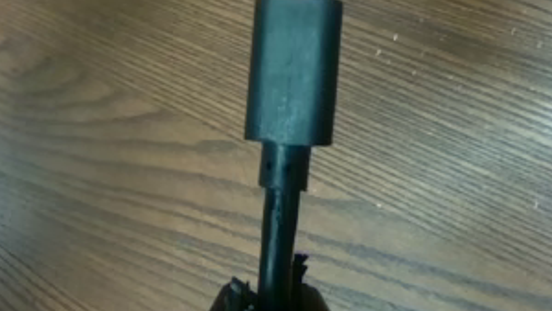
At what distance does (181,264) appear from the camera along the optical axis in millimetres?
328

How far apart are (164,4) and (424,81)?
0.157m

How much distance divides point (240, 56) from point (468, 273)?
6.17 inches

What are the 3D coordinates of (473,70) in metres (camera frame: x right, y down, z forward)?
(0.091, -0.039, 0.270)

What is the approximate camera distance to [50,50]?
37.4cm

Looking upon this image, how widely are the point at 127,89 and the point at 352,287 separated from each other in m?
0.169

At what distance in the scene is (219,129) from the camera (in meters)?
0.322

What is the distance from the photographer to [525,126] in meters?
0.261

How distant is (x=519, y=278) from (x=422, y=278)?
4.2 centimetres

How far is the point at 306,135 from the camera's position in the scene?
0.087 metres

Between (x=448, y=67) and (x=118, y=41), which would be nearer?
(x=448, y=67)

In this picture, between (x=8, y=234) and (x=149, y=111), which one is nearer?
(x=149, y=111)

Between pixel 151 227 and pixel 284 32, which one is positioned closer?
pixel 284 32

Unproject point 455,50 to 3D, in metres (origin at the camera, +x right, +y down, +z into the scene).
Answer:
(0.084, -0.049, 0.274)

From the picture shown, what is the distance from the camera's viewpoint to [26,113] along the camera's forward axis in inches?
14.92

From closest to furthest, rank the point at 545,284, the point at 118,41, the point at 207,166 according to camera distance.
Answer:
the point at 545,284, the point at 207,166, the point at 118,41

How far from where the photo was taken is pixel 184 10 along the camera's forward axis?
335mm

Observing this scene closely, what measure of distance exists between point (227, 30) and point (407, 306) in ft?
0.551

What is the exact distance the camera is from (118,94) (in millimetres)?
351

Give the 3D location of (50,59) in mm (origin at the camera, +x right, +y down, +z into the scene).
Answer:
(-142, -61, 373)

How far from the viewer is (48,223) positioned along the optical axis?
0.367 metres

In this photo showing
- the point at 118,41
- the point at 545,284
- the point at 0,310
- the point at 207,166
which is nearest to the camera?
the point at 545,284

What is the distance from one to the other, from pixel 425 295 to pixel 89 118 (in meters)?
0.215
